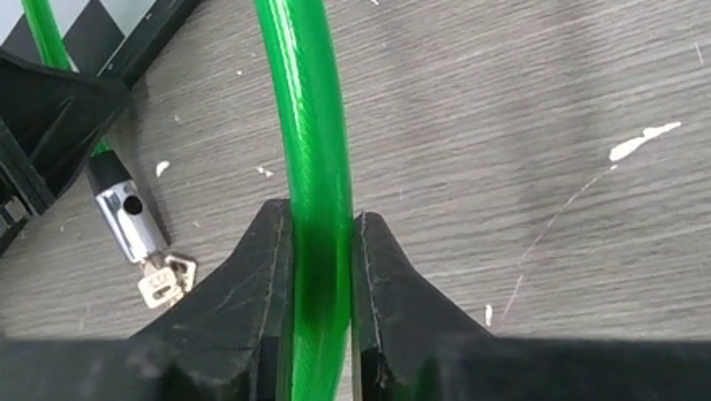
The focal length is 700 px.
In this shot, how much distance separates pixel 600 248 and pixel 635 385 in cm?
24.5

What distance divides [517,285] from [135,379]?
0.255 meters

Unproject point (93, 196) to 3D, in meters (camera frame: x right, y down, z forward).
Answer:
(-0.135, -0.002, 0.358)

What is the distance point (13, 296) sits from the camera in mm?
421

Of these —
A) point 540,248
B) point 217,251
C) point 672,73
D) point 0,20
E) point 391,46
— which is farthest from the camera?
point 0,20

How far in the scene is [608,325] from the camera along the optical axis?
26.5 centimetres

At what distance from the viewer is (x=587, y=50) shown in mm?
266

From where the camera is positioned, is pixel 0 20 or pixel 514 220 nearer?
pixel 514 220

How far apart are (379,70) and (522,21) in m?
0.065

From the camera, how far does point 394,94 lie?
303 mm

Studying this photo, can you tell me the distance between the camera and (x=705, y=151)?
0.815 feet

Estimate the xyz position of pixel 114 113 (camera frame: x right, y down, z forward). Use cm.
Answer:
(-11.6, -4.2, 33.3)

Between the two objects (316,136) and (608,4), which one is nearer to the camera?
(316,136)

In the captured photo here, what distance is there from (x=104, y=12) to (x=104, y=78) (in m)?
0.051

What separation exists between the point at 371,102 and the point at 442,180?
0.157 ft

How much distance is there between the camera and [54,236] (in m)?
0.404

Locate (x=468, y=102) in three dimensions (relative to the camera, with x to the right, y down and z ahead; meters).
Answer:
(0.047, -0.041, 0.288)

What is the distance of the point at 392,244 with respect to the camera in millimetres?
120

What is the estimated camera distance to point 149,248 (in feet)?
1.162

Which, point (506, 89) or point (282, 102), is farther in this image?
point (506, 89)

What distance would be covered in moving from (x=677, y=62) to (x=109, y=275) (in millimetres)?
298

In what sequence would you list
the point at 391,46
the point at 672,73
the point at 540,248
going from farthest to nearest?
the point at 391,46
the point at 540,248
the point at 672,73

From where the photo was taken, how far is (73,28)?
36.6 cm
